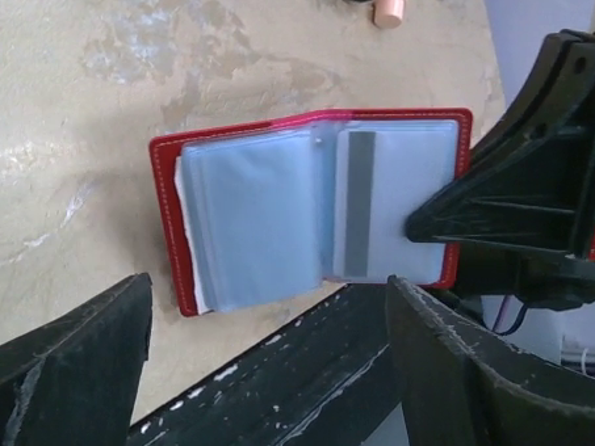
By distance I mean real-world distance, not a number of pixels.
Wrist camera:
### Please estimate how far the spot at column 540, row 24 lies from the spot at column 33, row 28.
63.8 centimeters

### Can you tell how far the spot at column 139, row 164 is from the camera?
27.8 centimeters

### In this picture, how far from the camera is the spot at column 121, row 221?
26.7 centimeters

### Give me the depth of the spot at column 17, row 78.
23.4 centimeters

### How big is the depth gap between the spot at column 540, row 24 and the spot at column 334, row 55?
24.5 centimeters

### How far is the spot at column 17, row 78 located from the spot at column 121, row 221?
8.4 centimeters

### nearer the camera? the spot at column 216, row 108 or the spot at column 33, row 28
The spot at column 33, row 28

